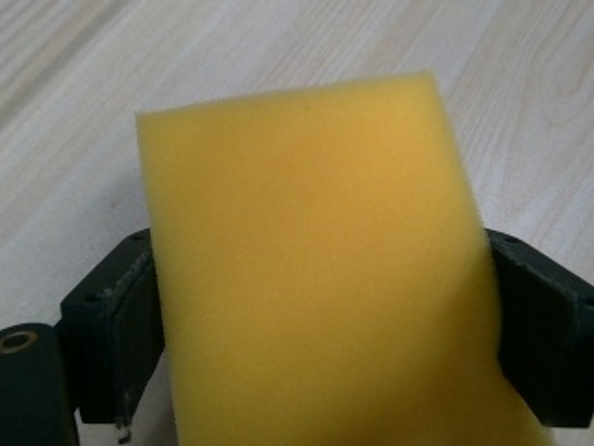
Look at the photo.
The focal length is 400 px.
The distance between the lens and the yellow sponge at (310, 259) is 7.7cm.
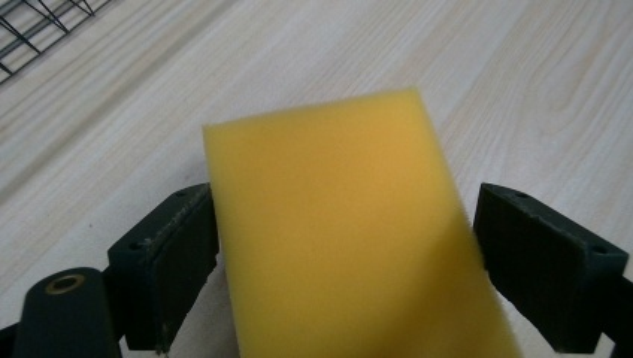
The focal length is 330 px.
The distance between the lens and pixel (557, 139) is 14.0cm.
